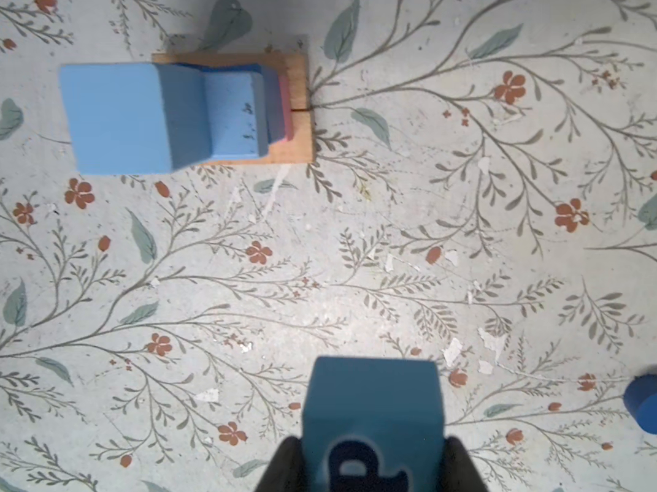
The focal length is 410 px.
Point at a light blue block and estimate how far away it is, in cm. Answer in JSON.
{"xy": [372, 442], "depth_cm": 8.2}
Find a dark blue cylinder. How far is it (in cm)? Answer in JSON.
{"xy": [654, 404], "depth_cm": 24.8}
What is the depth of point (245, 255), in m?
0.243
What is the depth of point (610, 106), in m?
0.217
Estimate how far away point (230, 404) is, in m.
0.271
